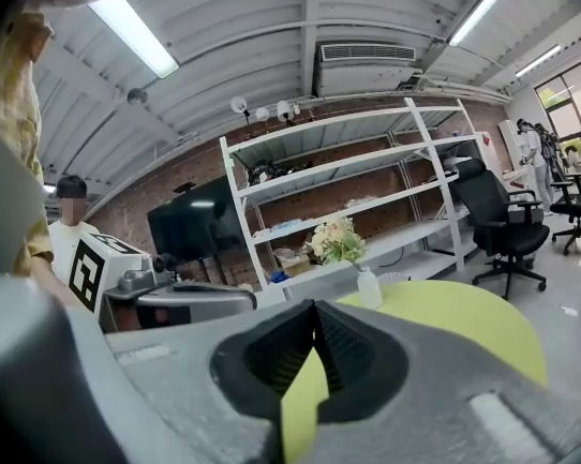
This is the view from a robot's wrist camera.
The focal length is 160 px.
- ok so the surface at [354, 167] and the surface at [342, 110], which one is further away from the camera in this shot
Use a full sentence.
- Ranking the surface at [354, 167] and the surface at [342, 110] by depth, the farther comes out as the surface at [342, 110].
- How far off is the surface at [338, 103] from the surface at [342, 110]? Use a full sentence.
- A string stretched from the surface at [342, 110] to the surface at [338, 103] would measure 0.14 m.
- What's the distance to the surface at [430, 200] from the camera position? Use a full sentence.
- The z-distance from the camera to the surface at [430, 200] is 1.88 m.
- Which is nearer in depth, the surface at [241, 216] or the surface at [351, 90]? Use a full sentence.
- Between the surface at [241, 216] and the surface at [351, 90], the lens is nearest to the surface at [241, 216].
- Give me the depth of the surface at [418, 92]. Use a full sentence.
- The camera sees the surface at [418, 92] at a depth of 1.68 m.
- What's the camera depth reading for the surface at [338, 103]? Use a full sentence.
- Looking through the camera, the surface at [338, 103] is about 1.93 m away.
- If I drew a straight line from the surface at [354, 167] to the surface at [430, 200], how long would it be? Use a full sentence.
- The segment joining the surface at [354, 167] and the surface at [430, 200] has a length of 1.44 m.
